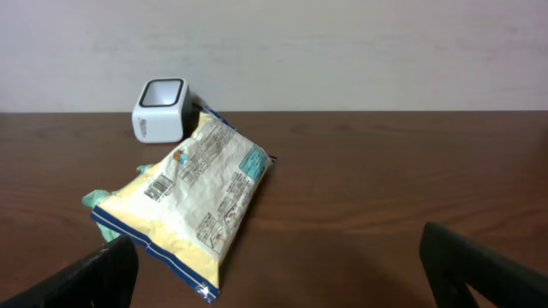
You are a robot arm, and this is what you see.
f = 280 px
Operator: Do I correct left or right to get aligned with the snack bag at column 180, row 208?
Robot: left
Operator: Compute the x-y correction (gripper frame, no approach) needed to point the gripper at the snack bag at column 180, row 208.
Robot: left: 3.4 in; down: 3.3 in
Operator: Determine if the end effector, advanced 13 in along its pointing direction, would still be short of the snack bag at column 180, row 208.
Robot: no
